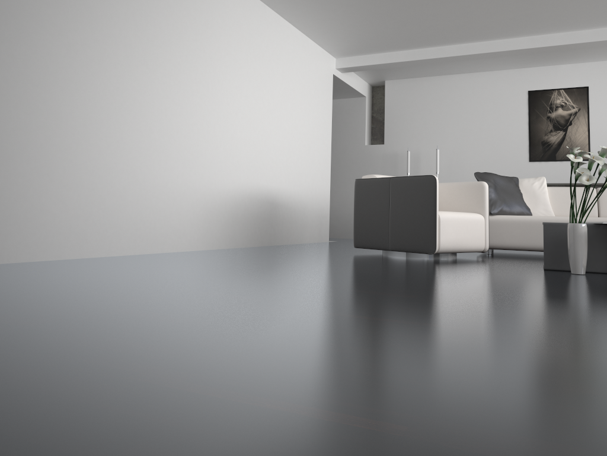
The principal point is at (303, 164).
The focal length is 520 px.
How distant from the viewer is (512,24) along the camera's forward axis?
5.78 m

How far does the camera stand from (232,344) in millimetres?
1186

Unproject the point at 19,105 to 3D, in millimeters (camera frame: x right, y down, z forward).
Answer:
(-1583, -334, 2913)

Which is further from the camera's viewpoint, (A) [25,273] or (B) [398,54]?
(B) [398,54]

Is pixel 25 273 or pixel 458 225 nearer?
pixel 25 273

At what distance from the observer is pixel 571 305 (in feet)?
6.32

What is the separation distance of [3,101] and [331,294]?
2092mm

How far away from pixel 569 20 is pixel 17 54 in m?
5.31

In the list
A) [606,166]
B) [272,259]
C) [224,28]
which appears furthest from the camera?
[224,28]

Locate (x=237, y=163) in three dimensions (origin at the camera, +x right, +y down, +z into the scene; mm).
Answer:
(-618, -16, 4922)

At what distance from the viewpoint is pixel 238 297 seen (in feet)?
6.18

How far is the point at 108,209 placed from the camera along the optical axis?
11.4 ft

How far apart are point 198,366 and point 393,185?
11.4 feet

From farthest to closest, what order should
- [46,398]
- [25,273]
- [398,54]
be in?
[398,54], [25,273], [46,398]

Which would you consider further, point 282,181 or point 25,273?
point 282,181

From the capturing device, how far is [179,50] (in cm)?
417

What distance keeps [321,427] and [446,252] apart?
11.6 ft

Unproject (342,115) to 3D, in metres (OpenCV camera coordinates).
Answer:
(0.63, -0.81, 8.51)

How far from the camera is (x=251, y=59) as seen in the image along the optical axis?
17.0 feet

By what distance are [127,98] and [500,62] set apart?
5345 millimetres

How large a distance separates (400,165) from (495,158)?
1.38 metres

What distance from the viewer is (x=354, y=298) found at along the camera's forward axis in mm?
1941

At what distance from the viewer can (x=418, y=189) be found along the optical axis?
4.14 meters
